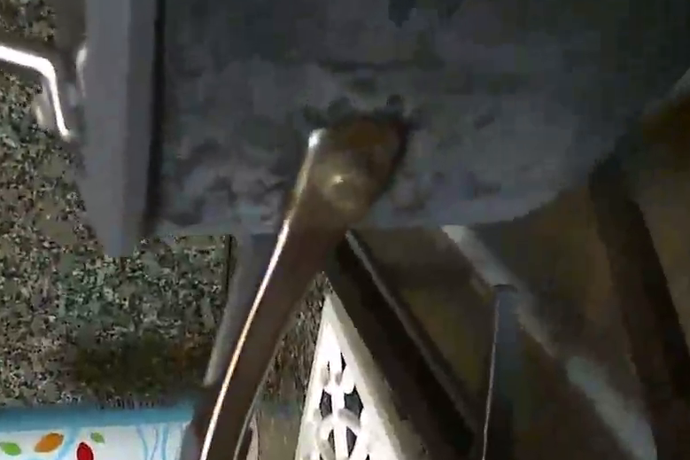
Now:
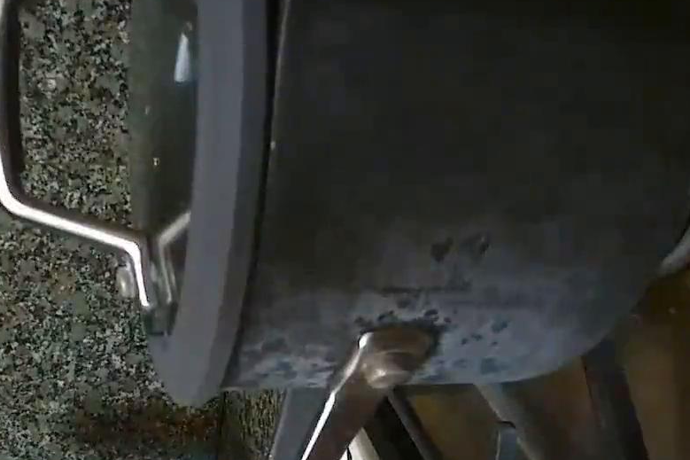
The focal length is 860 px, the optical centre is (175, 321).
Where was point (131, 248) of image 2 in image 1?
[45, 67]
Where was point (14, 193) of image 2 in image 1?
out of view
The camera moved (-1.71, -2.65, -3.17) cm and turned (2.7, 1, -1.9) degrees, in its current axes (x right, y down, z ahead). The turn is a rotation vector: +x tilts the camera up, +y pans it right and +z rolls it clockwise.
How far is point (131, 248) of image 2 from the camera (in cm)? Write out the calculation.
In image 1: (45, 67)
Lens distortion: small
Without the rotation = (45, 67) rotated by (-2.7, -1, 1.9) degrees = (39, 106)
Disparity in y = 106 - 248 = -142 px
Pixels from centre = 106 - 321 = -215 px
Depth = (focal length * move down - pixels from centre * move ahead) / disparity = (860 * (-2.65) - (-215) * (-3.17)) / (-142) = (-2279 - 681.55) / (-142) = -2960.55 / (-142) = 20.8 cm
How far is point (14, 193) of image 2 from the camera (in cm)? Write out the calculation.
In image 1: out of view, so can't triangulate
Depth ≈ 20.2 cm
